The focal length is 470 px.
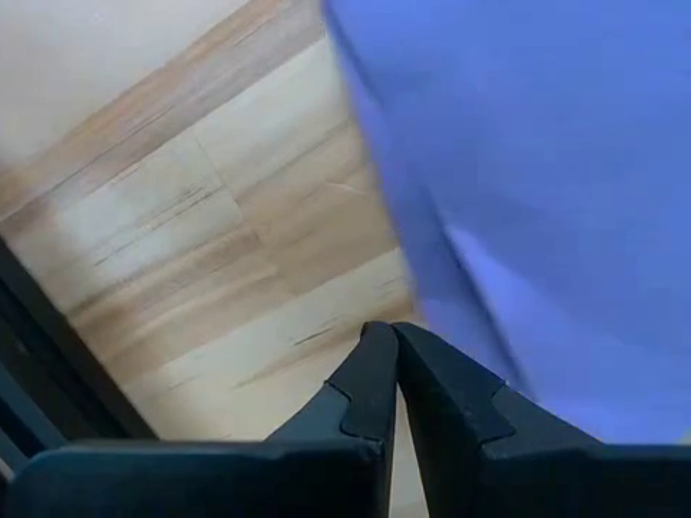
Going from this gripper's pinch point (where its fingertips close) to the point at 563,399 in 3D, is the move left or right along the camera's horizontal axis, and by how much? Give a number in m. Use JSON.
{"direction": "right", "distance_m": 0.040}

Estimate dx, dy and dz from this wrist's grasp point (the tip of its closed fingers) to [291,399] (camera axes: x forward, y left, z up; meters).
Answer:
(0.012, 0.026, -0.017)

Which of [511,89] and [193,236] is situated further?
[193,236]

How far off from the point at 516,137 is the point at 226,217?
0.064 metres

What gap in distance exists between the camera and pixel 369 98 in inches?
3.68

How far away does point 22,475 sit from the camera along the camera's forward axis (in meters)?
0.036

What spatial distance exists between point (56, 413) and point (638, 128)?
14.1cm

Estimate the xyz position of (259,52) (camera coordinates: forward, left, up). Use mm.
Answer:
(94, 17, 41)

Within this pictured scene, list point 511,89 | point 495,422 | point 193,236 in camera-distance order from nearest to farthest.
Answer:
point 495,422 < point 511,89 < point 193,236

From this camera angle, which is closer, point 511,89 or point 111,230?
point 511,89

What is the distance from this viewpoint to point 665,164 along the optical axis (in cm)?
8.9

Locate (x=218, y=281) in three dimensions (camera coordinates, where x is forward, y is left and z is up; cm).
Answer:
(11.3, 3.1, -0.5)

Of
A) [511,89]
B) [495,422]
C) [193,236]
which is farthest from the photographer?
[193,236]

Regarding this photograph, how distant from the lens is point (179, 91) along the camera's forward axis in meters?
0.098

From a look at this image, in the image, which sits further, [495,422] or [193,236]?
[193,236]

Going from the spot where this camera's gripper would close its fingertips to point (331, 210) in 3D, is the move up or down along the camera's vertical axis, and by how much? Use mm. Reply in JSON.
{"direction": "up", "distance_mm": 31}

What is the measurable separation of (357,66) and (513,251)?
0.050 meters

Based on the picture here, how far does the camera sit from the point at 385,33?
89mm

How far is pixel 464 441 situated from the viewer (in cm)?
6.2

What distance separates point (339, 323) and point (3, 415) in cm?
8.2

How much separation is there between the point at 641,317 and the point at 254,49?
0.326 feet

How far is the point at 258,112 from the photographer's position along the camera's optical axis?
98 millimetres

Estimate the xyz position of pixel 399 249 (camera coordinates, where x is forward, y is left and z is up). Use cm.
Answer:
(10.3, -1.2, 0.2)

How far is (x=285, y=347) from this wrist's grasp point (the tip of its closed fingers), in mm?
27

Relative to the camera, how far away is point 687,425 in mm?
106

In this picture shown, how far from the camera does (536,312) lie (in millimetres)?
103

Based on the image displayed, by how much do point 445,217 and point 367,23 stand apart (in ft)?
0.135
